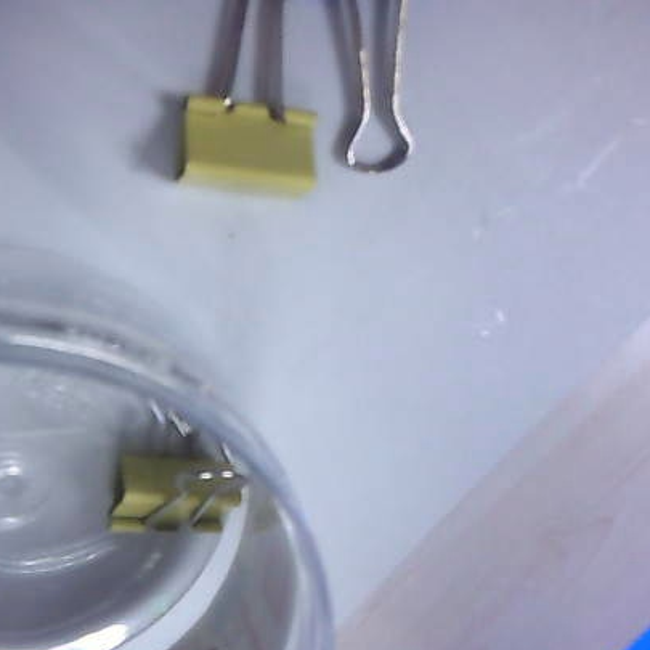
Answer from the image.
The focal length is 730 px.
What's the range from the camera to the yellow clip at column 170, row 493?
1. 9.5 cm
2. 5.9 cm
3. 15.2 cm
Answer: 3. 15.2 cm
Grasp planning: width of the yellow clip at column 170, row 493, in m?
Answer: 0.015 m.
